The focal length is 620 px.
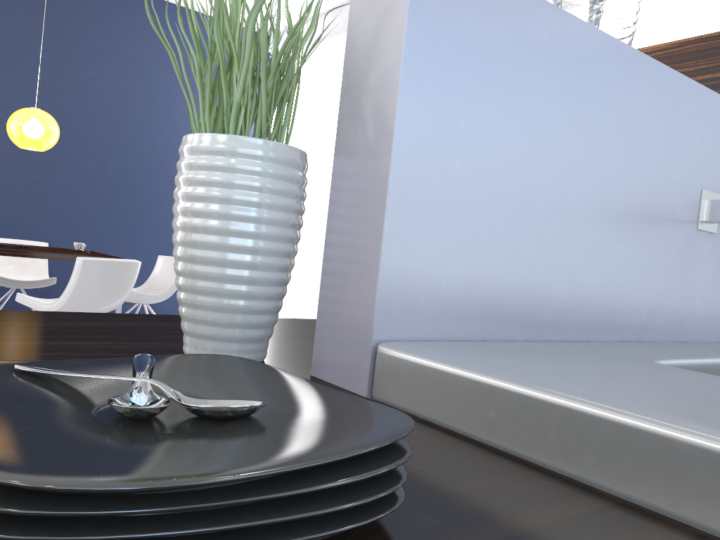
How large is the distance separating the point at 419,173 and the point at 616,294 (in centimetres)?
39

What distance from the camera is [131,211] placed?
6681 mm

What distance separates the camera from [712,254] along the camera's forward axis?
3.29 ft

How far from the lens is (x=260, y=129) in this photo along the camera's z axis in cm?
69

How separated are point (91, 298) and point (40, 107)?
3.15 metres

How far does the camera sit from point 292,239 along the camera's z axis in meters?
0.70

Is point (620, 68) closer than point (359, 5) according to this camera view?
No

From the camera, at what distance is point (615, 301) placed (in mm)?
846

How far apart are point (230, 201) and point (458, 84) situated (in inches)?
10.4

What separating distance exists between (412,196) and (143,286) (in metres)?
5.34

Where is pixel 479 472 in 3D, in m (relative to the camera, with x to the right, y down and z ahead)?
(0.08, 0.13, 0.41)

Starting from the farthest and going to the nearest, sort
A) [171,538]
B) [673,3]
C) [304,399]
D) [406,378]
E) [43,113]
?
[43,113]
[673,3]
[406,378]
[304,399]
[171,538]

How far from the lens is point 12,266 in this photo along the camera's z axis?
5.65 m

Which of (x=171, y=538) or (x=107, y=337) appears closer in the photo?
(x=171, y=538)

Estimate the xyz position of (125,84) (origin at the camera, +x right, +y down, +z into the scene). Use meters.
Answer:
(-2.46, -1.95, 6.54)

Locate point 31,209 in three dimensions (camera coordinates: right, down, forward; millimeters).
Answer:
(-3214, -596, 6110)

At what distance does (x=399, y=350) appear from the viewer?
1.86 ft

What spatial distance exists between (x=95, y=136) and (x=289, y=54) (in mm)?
6336

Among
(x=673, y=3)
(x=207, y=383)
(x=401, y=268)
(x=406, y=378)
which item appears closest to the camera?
(x=207, y=383)

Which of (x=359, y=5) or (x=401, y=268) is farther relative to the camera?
(x=359, y=5)

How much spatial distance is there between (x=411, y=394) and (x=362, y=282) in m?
0.13

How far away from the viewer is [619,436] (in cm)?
39

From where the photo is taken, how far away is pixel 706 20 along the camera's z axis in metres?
3.72
